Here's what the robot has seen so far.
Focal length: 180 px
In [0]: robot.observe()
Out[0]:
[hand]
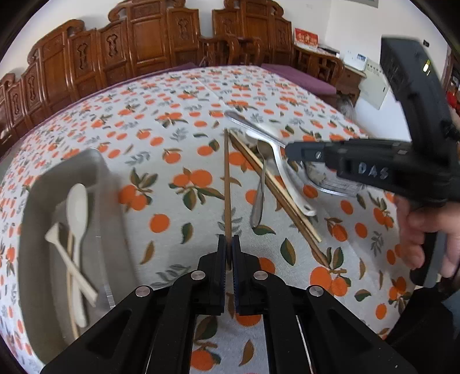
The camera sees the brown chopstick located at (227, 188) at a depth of 18.8 cm.
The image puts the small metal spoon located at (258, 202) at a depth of 18.4 cm.
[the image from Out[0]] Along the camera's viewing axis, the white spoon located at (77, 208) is 14.3 cm out.
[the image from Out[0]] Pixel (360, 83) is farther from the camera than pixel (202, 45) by 22.9 cm.
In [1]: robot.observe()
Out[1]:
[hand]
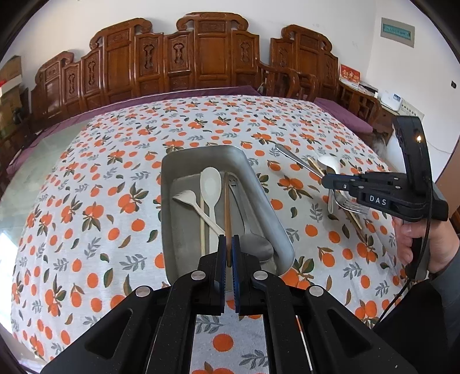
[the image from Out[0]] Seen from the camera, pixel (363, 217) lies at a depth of 17.9 cm.
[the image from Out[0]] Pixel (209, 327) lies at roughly 10.6 cm from the camera.
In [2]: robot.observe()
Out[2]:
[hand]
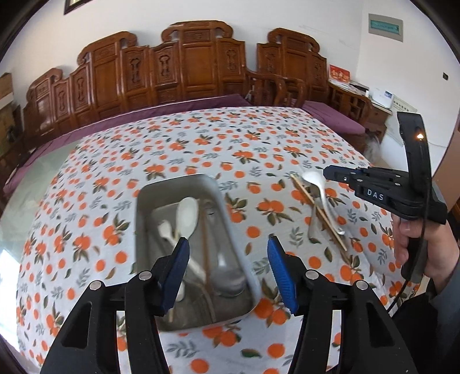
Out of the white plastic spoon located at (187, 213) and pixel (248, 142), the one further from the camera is pixel (248, 142).
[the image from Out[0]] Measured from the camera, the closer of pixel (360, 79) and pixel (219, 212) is pixel (219, 212).
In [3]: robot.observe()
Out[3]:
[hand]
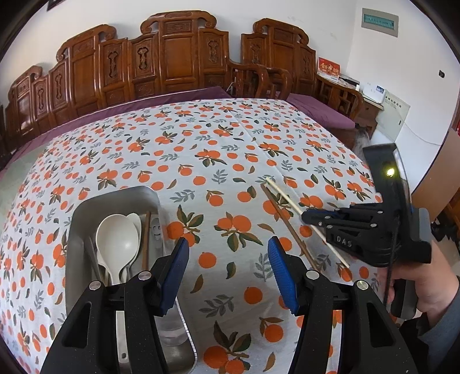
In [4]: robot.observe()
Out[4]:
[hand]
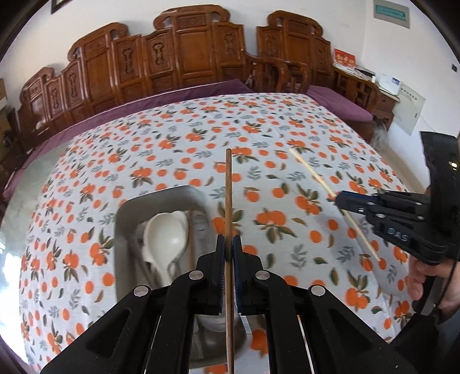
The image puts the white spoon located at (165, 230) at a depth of 20.7 cm.
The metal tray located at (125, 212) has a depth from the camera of 21.1 cm.
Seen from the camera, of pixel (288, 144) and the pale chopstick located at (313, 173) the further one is pixel (288, 144).
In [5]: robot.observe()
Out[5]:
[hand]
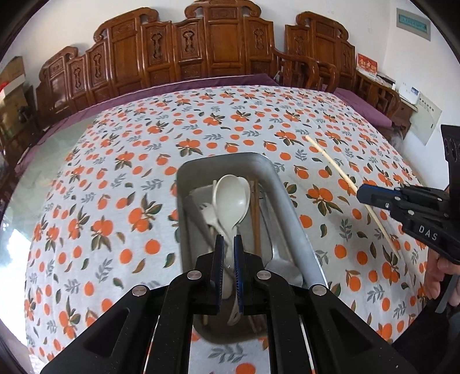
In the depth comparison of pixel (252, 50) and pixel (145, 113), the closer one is pixel (145, 113).
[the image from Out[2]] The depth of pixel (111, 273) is 19.5 cm.
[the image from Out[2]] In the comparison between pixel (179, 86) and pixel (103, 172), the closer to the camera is pixel (103, 172).
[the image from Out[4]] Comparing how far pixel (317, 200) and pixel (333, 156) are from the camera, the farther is pixel (333, 156).
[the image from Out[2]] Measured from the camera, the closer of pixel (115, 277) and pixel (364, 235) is pixel (115, 277).
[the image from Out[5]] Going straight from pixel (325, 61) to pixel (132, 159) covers 155.2 cm.
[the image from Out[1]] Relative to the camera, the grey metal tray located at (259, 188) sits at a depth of 22.0 cm.
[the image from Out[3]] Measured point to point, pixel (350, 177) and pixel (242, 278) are 33.2 cm apart.
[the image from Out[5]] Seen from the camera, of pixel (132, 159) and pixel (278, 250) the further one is pixel (132, 159).
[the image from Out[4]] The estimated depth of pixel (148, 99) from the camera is 95.4 cm.
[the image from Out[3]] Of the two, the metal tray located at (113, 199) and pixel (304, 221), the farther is pixel (304, 221).
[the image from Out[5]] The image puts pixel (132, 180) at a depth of 28.0 cm.
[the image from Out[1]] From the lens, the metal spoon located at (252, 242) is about 20.3 cm away.
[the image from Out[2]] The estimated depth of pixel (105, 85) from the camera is 92.5 cm.
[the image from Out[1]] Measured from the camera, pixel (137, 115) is 51.3 cm away.
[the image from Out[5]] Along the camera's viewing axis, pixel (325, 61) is 102.7 cm out.
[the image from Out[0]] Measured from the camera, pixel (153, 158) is 21.9 cm away.
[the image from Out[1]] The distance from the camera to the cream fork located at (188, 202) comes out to 23.2 cm.
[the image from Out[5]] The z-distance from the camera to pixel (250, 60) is 102.4 cm.
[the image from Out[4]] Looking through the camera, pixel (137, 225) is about 23.9 cm away.
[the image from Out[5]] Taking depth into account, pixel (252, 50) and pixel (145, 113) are 99.5 cm apart.
